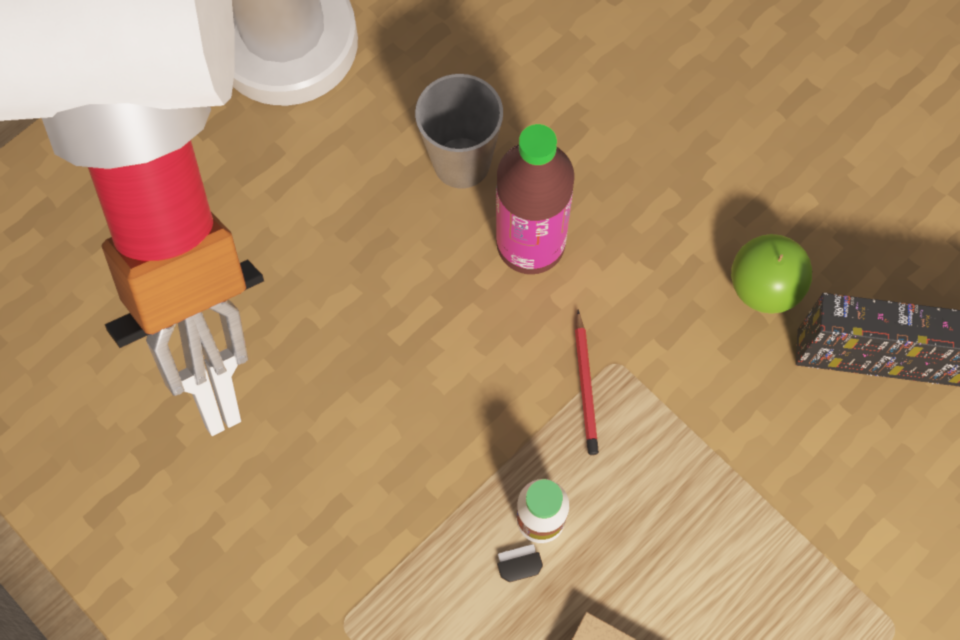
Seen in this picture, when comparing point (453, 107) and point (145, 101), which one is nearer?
point (145, 101)

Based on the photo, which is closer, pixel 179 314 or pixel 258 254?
pixel 179 314

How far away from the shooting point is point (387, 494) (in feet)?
3.75

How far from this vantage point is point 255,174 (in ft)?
4.10

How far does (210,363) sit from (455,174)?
0.48m

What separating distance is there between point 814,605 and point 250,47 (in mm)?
732

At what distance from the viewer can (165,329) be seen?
0.74 meters

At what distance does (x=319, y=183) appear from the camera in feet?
4.08

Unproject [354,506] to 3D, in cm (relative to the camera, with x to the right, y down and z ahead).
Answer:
(-11.1, 16.5, 114.0)

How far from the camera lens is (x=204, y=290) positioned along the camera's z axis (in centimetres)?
72.6

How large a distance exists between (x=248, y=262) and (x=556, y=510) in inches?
15.33

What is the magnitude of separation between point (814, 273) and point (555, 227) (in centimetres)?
26.6

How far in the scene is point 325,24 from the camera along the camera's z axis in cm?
126.3

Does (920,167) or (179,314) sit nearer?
(179,314)

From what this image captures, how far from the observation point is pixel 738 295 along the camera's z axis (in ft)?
3.85

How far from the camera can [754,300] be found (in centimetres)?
115.6

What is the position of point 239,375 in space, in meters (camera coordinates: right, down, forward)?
(-0.220, 0.051, 1.181)
